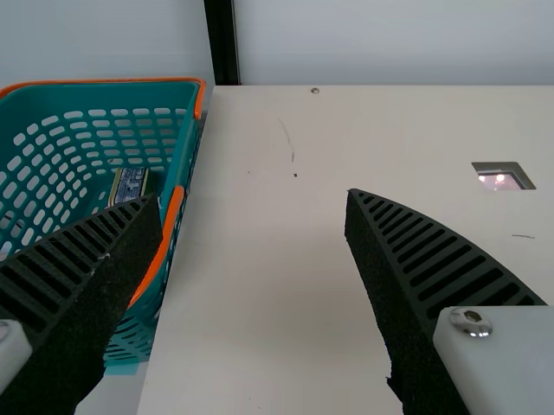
Find the distance between the basket seen at (x=87, y=94) and the camera.
49.8 cm
Say the depth of pixel (x=253, y=32).
54.0 cm
Camera-to-pixel (x=413, y=42) range?
55.2 cm
